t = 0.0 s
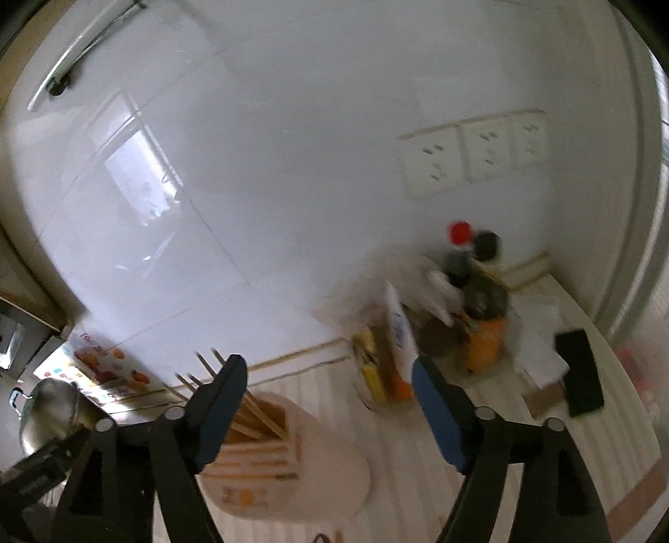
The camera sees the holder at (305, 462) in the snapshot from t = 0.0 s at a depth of 187mm.
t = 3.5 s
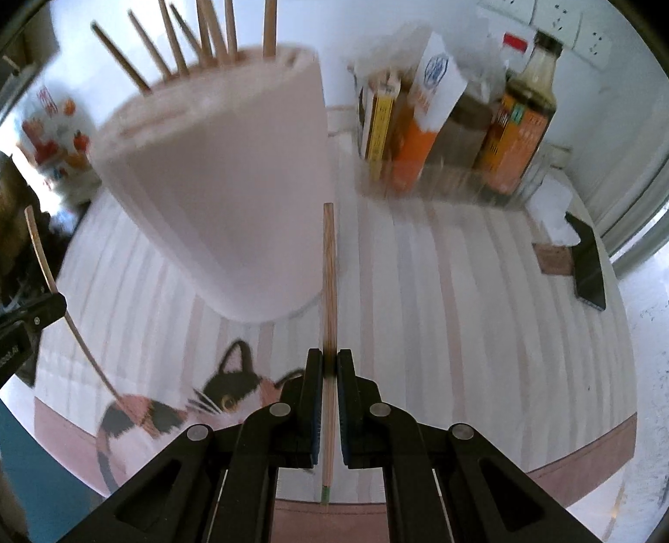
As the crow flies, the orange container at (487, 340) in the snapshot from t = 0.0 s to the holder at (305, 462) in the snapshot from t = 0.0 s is 258mm.
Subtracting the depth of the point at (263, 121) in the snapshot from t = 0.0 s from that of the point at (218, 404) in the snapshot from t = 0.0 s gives -183mm.
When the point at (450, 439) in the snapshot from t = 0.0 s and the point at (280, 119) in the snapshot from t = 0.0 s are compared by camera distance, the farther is the point at (280, 119) in the snapshot from t = 0.0 s.
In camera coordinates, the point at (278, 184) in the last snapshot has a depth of 131mm.
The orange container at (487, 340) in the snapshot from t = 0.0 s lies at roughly 294mm from the camera.
